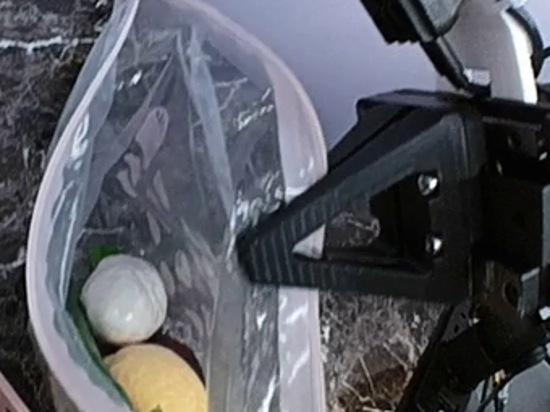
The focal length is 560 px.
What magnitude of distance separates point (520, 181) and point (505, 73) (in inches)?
1.52

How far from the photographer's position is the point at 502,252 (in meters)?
0.177

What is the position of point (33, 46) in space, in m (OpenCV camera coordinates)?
(-0.269, -0.182, 0.566)

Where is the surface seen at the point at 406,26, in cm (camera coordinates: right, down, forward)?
(4.5, -5.8, 17.3)

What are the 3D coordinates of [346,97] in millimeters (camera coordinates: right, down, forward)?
(108, -157, 807)

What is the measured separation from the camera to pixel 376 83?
77.6 cm

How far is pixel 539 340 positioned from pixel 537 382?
27.2 centimetres

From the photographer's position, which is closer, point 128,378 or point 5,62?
point 128,378

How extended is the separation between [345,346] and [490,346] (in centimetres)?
16.0

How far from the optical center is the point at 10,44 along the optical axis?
54.6 centimetres

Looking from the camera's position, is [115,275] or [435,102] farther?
[115,275]

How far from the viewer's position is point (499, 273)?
173mm

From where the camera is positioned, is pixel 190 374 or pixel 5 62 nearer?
pixel 190 374

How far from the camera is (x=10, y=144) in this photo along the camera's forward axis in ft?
1.521

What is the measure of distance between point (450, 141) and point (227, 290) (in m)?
0.088

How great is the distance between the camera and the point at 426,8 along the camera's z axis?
0.535ft

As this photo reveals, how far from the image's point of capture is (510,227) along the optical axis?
172 mm

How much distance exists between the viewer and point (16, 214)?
0.425 m

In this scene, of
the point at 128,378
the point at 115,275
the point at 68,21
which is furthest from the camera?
the point at 68,21

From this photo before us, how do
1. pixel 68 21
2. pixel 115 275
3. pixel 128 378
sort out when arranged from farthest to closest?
pixel 68 21 > pixel 115 275 > pixel 128 378

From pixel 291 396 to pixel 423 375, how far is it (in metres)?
0.454

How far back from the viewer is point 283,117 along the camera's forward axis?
187 millimetres

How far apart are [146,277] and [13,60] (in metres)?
0.352
